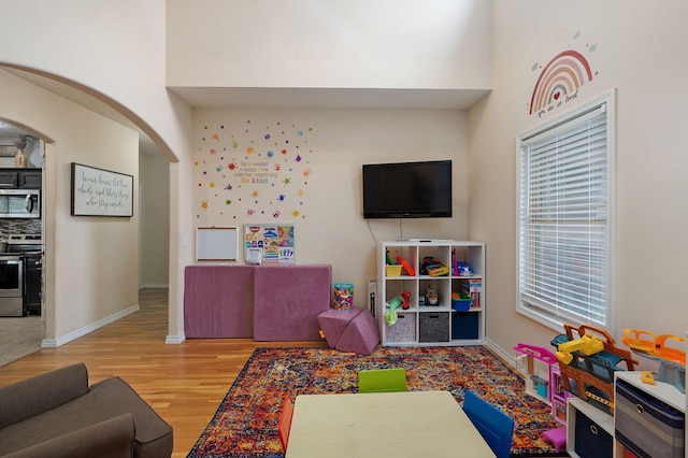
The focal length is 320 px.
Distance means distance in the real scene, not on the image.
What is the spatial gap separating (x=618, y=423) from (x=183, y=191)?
161 inches

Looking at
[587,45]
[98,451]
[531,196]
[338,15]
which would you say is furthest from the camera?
[338,15]

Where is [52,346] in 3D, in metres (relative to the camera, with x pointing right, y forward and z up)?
(-3.17, 3.51, -1.28)

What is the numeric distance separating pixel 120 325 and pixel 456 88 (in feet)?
16.4

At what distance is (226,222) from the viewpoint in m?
3.98

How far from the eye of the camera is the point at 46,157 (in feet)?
11.8

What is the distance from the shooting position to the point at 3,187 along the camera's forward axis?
475cm

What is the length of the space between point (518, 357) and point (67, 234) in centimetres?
487

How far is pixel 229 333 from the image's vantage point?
3799mm

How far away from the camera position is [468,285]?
362 centimetres

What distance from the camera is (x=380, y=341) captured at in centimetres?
358

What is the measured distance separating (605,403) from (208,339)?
11.9 ft

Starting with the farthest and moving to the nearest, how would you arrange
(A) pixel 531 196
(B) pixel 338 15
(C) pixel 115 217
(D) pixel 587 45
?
(C) pixel 115 217 > (B) pixel 338 15 > (A) pixel 531 196 > (D) pixel 587 45

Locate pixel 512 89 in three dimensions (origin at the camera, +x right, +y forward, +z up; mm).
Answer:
(1582, 3043, 1309)

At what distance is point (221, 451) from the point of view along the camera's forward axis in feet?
6.31

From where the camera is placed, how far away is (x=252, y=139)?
3.97 m

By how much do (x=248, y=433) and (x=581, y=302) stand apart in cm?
239

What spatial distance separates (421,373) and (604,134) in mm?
2267

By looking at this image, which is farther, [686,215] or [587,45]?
[587,45]

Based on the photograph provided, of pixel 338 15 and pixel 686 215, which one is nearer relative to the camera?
pixel 686 215

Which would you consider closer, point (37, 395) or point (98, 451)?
point (98, 451)

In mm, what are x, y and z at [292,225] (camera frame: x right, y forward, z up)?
(-628, 3980, 46)

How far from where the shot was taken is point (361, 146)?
4.00 m
